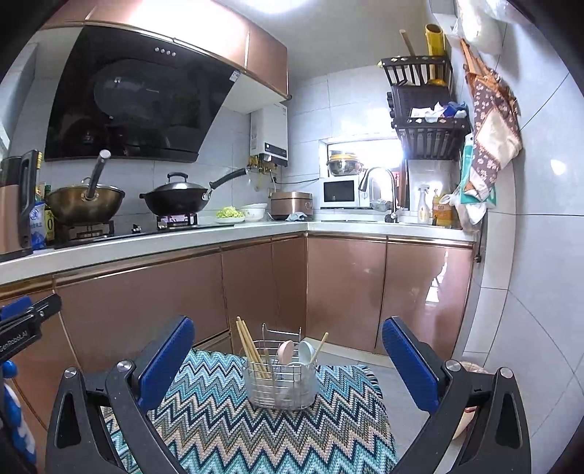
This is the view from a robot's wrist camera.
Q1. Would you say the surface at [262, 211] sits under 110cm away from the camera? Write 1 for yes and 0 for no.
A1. 0

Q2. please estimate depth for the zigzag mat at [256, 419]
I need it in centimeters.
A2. 35

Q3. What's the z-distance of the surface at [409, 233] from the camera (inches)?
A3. 37

